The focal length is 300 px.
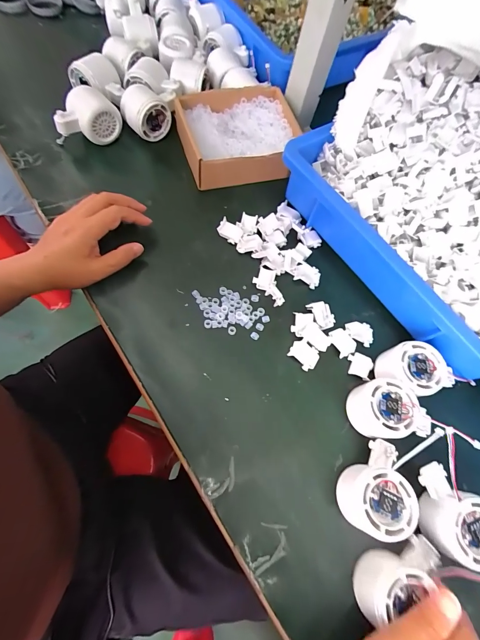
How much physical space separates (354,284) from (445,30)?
26.3cm

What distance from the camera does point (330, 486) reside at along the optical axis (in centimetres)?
31.6

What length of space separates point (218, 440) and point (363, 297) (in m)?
0.263

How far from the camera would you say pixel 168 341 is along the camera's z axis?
35.5 cm

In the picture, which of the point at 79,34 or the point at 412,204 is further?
the point at 79,34

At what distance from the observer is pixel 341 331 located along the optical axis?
0.380 metres

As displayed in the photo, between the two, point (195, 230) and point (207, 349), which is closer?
point (207, 349)

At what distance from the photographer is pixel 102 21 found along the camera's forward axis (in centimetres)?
56.4

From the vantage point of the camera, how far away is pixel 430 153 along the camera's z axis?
365mm

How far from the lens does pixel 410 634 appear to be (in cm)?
22.1

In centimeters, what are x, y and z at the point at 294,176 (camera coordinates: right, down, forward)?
(7.1, -18.5, 39.1)

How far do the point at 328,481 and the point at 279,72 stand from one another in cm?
58.5

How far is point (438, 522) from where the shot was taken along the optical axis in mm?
281

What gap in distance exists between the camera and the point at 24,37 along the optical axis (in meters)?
0.550

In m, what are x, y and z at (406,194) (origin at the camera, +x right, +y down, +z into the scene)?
(0.207, -0.157, 0.376)

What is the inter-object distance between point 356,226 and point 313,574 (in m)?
0.369

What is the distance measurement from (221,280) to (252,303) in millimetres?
49

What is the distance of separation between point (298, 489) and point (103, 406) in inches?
12.18

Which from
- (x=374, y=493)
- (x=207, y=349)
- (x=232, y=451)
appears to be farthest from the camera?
(x=207, y=349)

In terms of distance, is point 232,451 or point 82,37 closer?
point 232,451

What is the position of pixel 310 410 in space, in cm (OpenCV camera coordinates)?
(8.0, 10.2, 34.3)

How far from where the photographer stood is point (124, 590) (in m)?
0.387

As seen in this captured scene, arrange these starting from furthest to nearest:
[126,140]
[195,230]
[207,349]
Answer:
[126,140], [195,230], [207,349]
